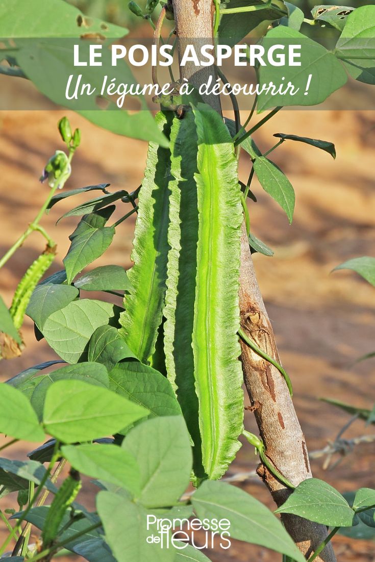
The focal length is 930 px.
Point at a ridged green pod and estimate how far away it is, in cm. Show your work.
Location: (218, 295)
Endpoints: (215, 112), (218, 478)
Size in the image = √((218 − 215)² + (478 − 112)²) = 366 px
Actual size ≈ 19.9 cm
Depth = focal length × actual size ÷ size in the image = 930 × 19.9 ÷ 366 = 50.6 cm
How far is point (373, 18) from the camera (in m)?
0.497
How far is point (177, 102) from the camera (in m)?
0.520
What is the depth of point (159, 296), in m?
0.519
